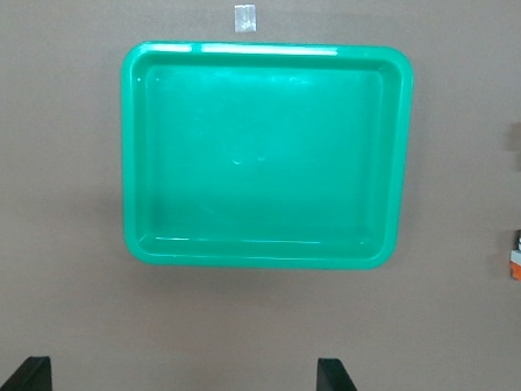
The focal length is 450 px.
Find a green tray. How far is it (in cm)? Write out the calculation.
Position in the image: (141, 147)
Opposite edges: (123, 152), (405, 159)
Apparent size = sqrt((405 - 123)**2 + (159 - 152)**2) = 282 px
True size ~ 33.4 cm
Distance = focal length * true size / apparent size = 450 * 33.4 / 282 = 53.3 cm
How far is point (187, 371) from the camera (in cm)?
62.9
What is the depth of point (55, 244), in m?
0.59
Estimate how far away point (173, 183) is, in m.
0.57
